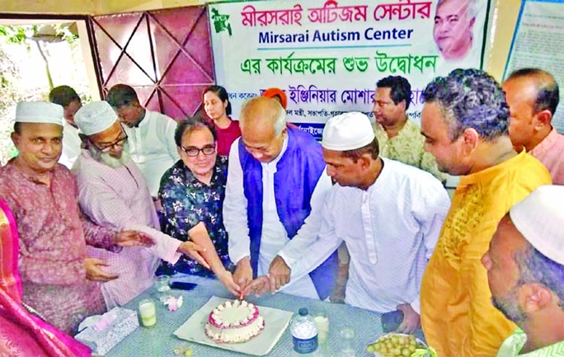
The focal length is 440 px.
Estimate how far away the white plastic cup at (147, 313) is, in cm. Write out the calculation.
Edge pixels: (146, 299), (148, 327)
Real size ≈ 10.2 cm
Size in the image = √((148 − 146)² + (327 − 299)²) = 28 px
Depth = focal length × real size ÷ size in the image = 440 × 10.2 ÷ 28 = 160.3 cm
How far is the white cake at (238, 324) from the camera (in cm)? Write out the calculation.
Edge pixels: (205, 324), (264, 324)
Real size ≈ 20.3 cm
Size in the image = 264 − 205 = 59 px
Depth = focal length × real size ÷ size in the image = 440 × 20.3 ÷ 59 = 151.4 cm
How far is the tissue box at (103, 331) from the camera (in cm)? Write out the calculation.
Edge pixels: (87, 346), (131, 309)
Real size ≈ 19.9 cm
Size in the image = √((131 − 87)² + (346 − 309)²) = 57 px
Depth = focal length × real size ÷ size in the image = 440 × 19.9 ÷ 57 = 153.6 cm
